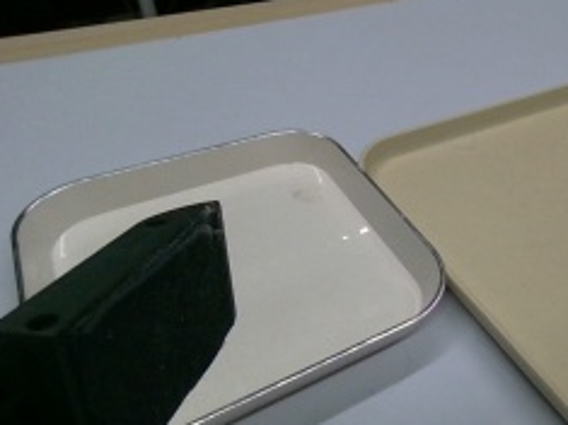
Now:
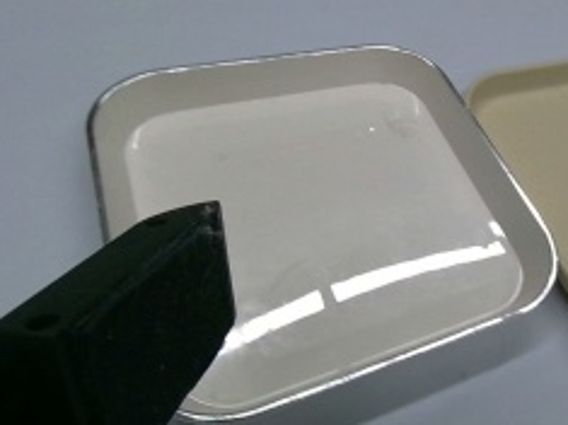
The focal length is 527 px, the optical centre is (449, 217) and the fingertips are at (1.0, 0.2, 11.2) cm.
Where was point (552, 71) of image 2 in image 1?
[440, 128]
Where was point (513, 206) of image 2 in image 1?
[405, 238]
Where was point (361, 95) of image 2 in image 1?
[268, 175]
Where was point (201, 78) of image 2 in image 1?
[120, 181]
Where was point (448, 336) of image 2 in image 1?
[354, 347]
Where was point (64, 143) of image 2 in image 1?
out of view
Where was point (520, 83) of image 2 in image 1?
[412, 142]
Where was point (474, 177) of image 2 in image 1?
[374, 223]
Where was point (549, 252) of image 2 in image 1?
[439, 269]
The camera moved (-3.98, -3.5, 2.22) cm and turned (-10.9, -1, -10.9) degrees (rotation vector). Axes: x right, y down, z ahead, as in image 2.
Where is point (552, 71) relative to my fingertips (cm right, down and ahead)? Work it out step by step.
Match in image 1: (440, 128)
Lens distortion: small
Without the rotation = (440, 128) rotated by (10.9, 1, 10.9) degrees = (477, 22)
Shift in x = 477 - 552 = -75 px
Pixels from centre = 477 - 449 = 28 px
Depth = (focal length * move right - pixels from centre * move ahead) / shift = (527 * (-3.98) - 28 * 2.22) / (-75) = (-2097.46 - 62.16) / (-75) = -2159.62 / (-75) = 28.8 cm
Right of the camera = (x - centre x) * depth / focal length = (552 - 449) * 28.8 / 527 = 5.6 cm
Down from the camera = (y - centre y) * depth / focal length = (71 - 217) * 28.8 / 527 = -8.0 cm
From the fingertips = (right, down, depth) - fingertips = (5.6, -8.0, 28.8) - (1.0, 0.2, 11.2) = (4.6, -8.2, 17.6) cm
Is that point where the fingertips would close? no
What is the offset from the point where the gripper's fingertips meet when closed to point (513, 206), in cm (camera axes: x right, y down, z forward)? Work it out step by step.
Match in image 1: (405, 238)
Lens distortion: small
Without the rotation = (405, 238) rotated by (10.9, 1, 10.9) degrees = (420, 130)
Shift in x = 420 - 513 = -93 px
Pixels from centre = 420 - 449 = -29 px
Depth = (focal length * move right - pixels from centre * move ahead) / shift = (527 * (-3.98) - (-29) * 2.22) / (-93) = (-2097.46 - (-64.38)) / (-93) = -2033.08 / (-93) = 21.9 cm
Right of the camera = (x - centre x) * depth / focal length = (513 - 449) * 21.9 / 527 = 2.7 cm
Down from the camera = (y - centre y) * depth / focal length = (206 - 217) * 21.9 / 527 = -0.5 cm
From the fingertips = (right, down, depth) - fingertips = (2.7, -0.5, 21.9) - (1.0, 0.2, 11.2) = (1.7, -0.7, 10.7) cm
Is that point where the fingertips would close? no
